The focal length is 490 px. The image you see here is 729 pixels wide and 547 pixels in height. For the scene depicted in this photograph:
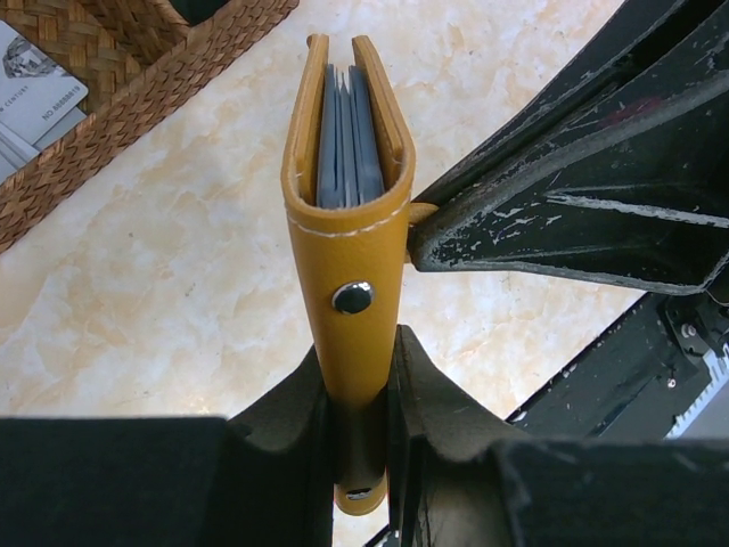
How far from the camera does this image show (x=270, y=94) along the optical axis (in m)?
0.318

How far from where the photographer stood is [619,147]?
0.373 ft

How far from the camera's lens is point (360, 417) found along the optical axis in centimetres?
10.2

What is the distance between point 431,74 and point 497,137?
27.5cm

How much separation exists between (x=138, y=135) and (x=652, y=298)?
0.448 meters

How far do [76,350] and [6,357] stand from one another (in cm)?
3.2

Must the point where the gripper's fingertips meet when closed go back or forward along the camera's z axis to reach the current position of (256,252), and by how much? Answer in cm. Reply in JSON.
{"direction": "forward", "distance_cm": 15.8}

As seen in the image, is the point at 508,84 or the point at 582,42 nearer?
the point at 508,84

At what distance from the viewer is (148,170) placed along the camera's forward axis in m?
0.284

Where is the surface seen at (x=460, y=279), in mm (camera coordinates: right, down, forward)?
(73, 5, 371)

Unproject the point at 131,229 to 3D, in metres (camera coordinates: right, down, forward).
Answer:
(-0.132, -0.025, 0.278)

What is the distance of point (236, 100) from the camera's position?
1.010 feet

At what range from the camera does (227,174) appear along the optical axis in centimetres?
30.3

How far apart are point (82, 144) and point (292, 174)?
18.6 centimetres

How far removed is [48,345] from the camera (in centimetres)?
25.8

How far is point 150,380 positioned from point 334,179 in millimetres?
240

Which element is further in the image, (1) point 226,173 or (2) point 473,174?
(1) point 226,173

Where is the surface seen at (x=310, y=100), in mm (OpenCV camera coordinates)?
(-10, -32, 92)

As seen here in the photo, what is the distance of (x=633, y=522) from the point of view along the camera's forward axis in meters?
0.031

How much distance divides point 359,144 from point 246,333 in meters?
0.231

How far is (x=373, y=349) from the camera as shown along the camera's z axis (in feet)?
0.287

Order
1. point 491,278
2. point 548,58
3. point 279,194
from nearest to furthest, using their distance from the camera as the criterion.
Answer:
1. point 279,194
2. point 491,278
3. point 548,58

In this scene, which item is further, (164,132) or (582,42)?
(582,42)

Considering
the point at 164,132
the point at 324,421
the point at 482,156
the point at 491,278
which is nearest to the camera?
the point at 324,421

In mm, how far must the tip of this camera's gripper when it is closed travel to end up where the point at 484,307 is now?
247

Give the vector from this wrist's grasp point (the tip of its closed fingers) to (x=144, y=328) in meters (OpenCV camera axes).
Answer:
(-0.126, 0.012, 0.129)

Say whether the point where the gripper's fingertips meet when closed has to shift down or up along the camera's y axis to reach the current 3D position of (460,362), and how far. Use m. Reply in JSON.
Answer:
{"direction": "down", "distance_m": 0.047}
